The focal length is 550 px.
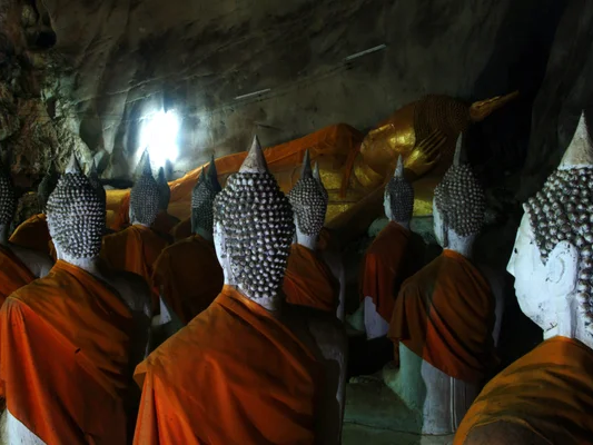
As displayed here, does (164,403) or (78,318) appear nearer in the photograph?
(164,403)

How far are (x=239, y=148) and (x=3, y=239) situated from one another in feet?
26.0

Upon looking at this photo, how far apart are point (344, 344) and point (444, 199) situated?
60.2 inches

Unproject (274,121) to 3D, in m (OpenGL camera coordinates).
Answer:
(-0.46, 2.07, -11.24)

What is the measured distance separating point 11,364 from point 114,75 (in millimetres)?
10434

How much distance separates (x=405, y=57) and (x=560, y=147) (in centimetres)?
399

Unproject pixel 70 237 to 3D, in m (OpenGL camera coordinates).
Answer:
(-1.13, -0.08, -2.74)

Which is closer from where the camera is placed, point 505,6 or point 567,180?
point 567,180

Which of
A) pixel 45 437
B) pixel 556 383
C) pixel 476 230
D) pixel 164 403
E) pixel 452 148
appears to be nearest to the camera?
pixel 556 383

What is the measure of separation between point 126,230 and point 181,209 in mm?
3987

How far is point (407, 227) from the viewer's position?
5.26 metres

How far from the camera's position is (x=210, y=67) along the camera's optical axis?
11588 mm

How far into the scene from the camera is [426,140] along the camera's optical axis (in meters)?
8.22

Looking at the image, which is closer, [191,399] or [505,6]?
[191,399]

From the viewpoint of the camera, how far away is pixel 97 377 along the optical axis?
2534 mm

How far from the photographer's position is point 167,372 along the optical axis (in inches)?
65.8

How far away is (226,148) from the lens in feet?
37.9

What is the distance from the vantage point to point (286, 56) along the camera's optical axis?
11.1 meters

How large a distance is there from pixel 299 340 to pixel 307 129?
936cm

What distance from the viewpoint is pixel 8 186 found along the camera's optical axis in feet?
12.8

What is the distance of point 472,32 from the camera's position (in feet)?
29.2

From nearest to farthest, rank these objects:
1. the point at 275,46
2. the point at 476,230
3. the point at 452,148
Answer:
the point at 476,230 → the point at 452,148 → the point at 275,46

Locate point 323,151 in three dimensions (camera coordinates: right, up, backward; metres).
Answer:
(0.47, 1.24, -9.58)
